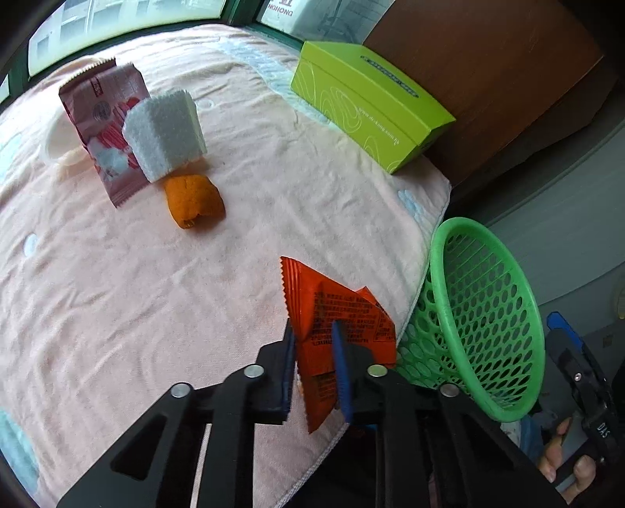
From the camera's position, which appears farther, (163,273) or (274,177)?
(274,177)

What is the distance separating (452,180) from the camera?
1.210 ft

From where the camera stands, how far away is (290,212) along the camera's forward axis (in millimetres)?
195

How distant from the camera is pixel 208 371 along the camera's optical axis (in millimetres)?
124

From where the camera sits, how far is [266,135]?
0.225 metres

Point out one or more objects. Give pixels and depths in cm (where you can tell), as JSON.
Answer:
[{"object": "white tissue pack", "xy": [164, 134], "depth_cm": 13.0}, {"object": "brown wooden panel", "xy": [488, 58]}, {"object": "dark red wrapper", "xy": [98, 113]}, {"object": "pink-covered table", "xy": [137, 292], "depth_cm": 12.3}, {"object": "white bowl", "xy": [59, 140]}, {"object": "orange peel", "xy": [193, 199], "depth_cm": 14.2}]

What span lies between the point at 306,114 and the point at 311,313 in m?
0.277

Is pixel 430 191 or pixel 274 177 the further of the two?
pixel 430 191

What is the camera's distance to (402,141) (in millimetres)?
243

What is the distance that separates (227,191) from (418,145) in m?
0.213

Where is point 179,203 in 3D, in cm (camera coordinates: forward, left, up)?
(13.8, 8.7, 4.2)

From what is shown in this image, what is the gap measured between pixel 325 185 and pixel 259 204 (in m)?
0.075

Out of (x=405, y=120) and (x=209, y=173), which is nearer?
(x=209, y=173)

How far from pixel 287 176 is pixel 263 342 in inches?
5.79

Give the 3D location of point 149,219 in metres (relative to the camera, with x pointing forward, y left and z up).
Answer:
(0.143, 0.118, 0.033)

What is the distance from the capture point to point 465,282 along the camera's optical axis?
360 millimetres

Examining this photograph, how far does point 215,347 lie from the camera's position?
0.132 m

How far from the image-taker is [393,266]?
0.710ft
